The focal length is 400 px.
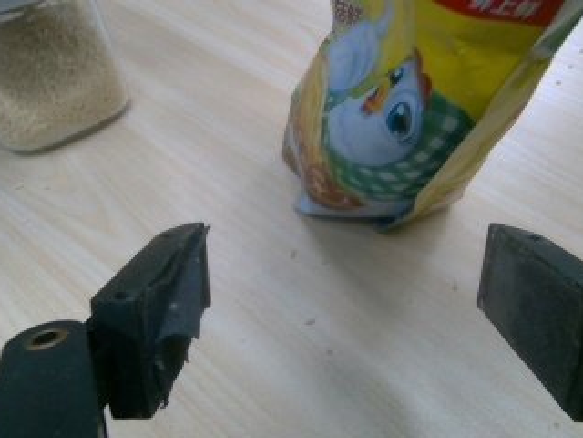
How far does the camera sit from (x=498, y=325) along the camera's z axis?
3.61 inches

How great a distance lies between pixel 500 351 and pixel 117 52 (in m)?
0.277

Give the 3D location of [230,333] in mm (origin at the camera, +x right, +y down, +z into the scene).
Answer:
(-23, 43, 151)

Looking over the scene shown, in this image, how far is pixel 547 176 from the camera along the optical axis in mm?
200

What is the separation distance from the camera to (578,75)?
254 millimetres

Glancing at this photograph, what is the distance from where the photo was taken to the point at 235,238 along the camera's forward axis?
6.95 inches

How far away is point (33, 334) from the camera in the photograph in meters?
0.065

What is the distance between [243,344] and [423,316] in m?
0.071

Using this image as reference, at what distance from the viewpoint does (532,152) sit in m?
0.211

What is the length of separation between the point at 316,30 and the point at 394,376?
0.785 ft

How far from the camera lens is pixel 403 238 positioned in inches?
6.96

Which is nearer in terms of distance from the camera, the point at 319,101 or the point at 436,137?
the point at 436,137

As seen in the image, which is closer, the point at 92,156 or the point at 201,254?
the point at 201,254

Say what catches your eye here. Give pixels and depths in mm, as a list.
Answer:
- pouch (414, 101): 102 mm

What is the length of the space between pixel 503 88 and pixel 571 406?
0.216 feet

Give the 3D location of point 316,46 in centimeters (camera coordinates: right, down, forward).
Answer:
(1.7, -11.8, 26.9)

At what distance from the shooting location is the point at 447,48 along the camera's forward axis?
0.087 meters
